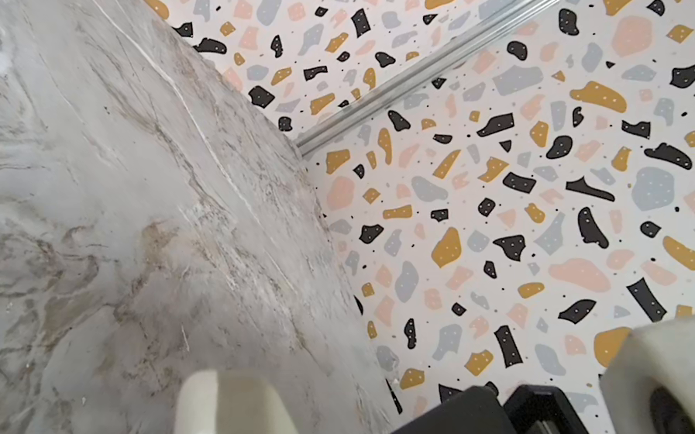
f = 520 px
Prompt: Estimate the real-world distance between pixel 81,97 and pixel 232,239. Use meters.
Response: 0.199

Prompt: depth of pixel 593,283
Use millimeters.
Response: 829

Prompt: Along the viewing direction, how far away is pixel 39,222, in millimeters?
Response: 269

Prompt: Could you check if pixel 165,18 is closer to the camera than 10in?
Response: nope

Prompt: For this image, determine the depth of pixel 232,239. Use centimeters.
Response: 50.7

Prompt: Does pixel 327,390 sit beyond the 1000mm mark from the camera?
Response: nope

